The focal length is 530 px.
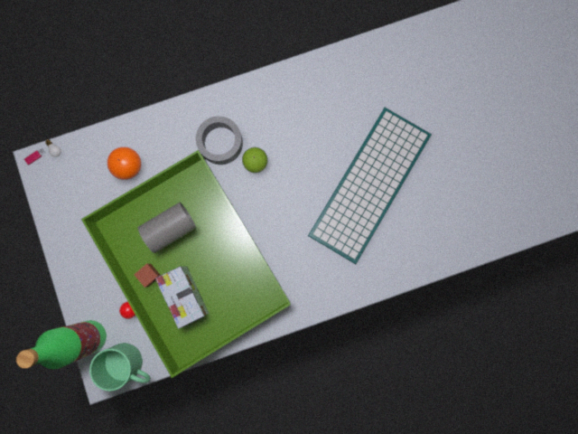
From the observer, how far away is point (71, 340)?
103.1 centimetres

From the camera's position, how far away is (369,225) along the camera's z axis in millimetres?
1224

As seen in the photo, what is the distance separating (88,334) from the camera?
1.118 metres

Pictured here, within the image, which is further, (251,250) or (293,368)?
(293,368)

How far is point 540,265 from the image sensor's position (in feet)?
6.032

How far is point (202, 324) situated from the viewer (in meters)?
1.216

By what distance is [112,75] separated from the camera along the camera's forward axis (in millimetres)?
1902

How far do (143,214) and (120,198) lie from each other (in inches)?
3.19

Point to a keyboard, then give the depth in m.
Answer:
[369,185], 1.236 m

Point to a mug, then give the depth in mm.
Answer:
(166, 227), 1136 mm

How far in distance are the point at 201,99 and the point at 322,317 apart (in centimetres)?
59.1

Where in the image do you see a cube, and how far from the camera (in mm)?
[147,275], 1189 mm

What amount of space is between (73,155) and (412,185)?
80.7cm

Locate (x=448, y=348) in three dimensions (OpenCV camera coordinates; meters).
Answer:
(0.546, 0.450, 1.811)

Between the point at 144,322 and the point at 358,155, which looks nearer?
the point at 144,322

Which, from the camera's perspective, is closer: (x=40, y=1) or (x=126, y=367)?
(x=126, y=367)

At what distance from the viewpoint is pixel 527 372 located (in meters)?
1.803

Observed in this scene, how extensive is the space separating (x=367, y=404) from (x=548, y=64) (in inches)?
46.63

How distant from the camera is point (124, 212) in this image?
48.83 inches

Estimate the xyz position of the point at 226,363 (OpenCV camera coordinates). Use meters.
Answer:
(-0.214, 0.498, 1.805)
